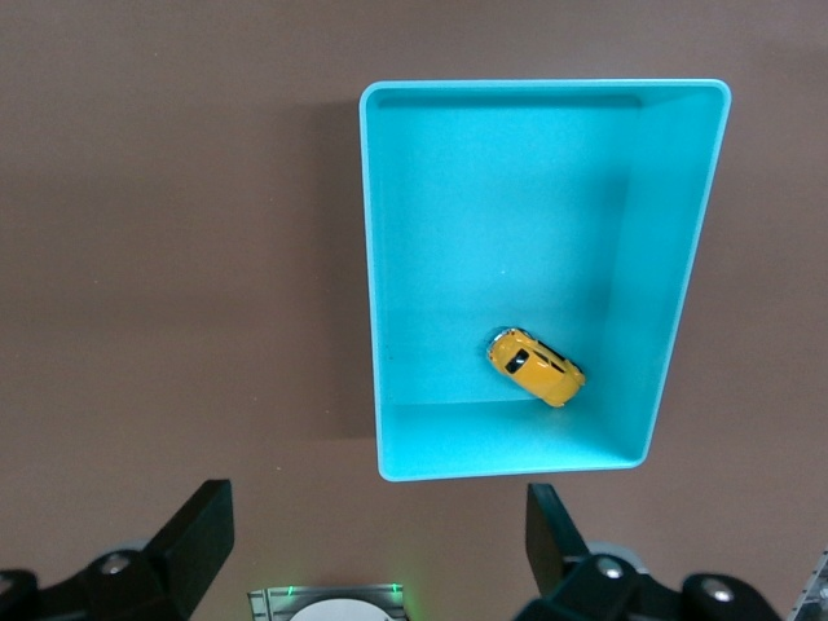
(1) Assuming the axes x right, y down, z forward, what is the location of the yellow beetle car in inches relative to the camera?
Solution: (4.1, 1.8, 18.5)
